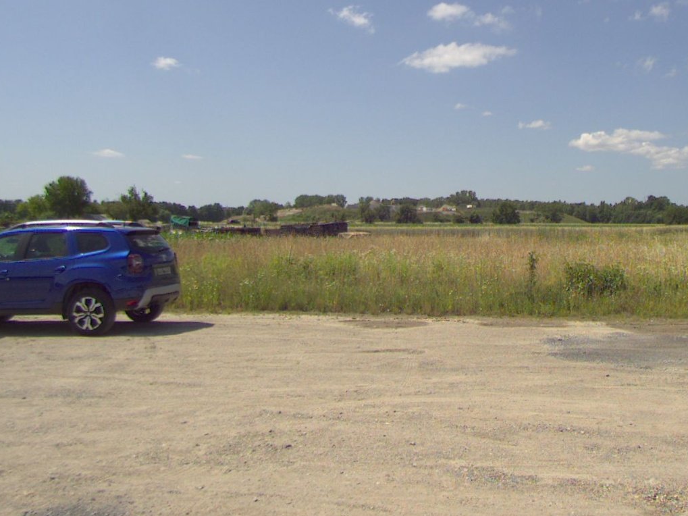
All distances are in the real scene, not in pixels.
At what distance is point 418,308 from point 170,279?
14.5ft

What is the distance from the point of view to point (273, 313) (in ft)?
39.0

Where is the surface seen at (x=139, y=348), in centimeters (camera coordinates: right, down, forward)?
(-246, 105, 857)

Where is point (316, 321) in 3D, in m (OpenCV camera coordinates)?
(-0.41, 0.98, 10.89)

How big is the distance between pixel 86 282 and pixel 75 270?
0.23m

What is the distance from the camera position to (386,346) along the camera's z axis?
8764 millimetres

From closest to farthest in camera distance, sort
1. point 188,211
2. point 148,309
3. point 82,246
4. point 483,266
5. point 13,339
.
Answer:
point 13,339, point 82,246, point 148,309, point 483,266, point 188,211

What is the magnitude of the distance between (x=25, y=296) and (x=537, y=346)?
763 cm

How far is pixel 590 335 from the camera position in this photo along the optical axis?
937 centimetres

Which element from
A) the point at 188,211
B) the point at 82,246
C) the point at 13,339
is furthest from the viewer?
the point at 188,211

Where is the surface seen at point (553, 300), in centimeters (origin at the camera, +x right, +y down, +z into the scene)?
(400, 79, 1228)

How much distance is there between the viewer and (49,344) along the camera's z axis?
9126mm

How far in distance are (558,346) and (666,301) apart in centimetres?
446

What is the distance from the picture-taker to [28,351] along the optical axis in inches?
335

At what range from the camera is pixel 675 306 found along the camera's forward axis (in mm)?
11586

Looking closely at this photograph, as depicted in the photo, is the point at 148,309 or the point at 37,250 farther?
the point at 148,309

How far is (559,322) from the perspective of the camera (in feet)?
34.7

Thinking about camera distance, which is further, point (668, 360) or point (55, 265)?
point (55, 265)

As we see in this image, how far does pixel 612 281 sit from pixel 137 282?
8.78 metres

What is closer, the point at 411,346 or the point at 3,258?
the point at 411,346

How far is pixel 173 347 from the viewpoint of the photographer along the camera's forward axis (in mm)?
8621

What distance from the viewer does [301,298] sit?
44.6ft

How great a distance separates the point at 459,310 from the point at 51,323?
6.78m
